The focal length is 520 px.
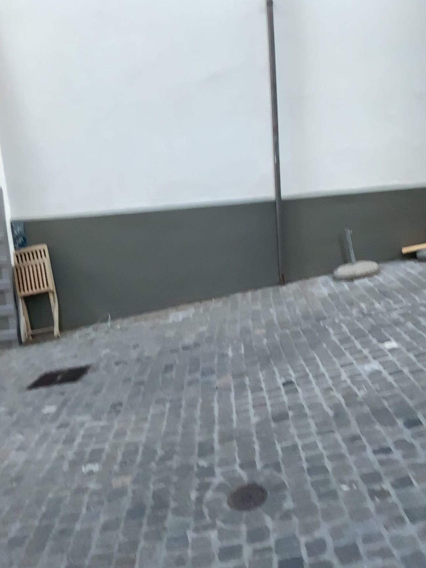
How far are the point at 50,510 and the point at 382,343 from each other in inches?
92.3

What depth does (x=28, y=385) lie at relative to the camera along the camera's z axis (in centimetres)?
455

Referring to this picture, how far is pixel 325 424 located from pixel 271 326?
1902 millimetres

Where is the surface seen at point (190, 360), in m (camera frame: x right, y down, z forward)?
(-0.18, 0.63, 4.27)

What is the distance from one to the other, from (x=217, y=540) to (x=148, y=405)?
59.7 inches

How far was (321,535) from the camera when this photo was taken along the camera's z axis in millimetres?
2027

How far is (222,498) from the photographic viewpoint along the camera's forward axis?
2375 mm

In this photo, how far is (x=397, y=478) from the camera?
224cm

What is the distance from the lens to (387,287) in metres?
4.93

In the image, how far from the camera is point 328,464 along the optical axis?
2444 mm

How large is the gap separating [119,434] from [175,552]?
1.20 metres

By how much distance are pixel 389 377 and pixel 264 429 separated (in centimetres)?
83

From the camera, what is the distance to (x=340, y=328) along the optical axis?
4151 mm

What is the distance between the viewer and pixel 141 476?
8.86 ft

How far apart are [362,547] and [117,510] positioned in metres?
1.13

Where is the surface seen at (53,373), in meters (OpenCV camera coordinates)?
(-1.46, 0.81, 4.77)

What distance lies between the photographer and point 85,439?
10.7 ft

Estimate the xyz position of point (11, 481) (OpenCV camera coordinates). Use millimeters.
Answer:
(-1138, 1114, 2961)
